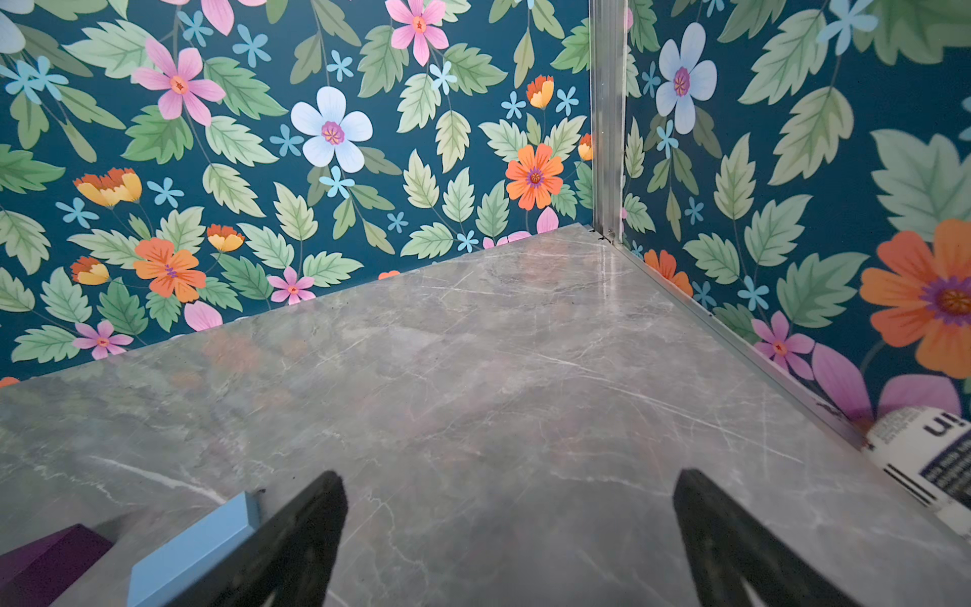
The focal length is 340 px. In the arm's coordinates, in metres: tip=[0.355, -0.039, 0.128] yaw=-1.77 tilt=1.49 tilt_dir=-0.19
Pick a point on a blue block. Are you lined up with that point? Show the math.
Blue block: at (170, 570)
Spot straight below the gripper: below the image
Gap right in the image ≈ -0.216 m
Gap up in the image ≈ 0.039 m
Image right, in the arm's axes = (cos(yaw), sin(yaw)) = (cos(-1.77), sin(-1.77)) = (-0.198, -0.980)
Image up, in the arm's axes = (-sin(yaw), cos(yaw)) = (0.980, -0.198)
Move = gap right · image right + gap up · image up = -0.216 · (-0.198, -0.980) + 0.039 · (0.980, -0.198) = (0.081, 0.204) m
New position = tip + move = (0.355, -0.039) + (0.081, 0.204) = (0.436, 0.165) m
Length of the move = √(0.081² + 0.204²) = 0.219 m
Lined up (within 0.02 m)? 0.219 ≥ 0.02, so no
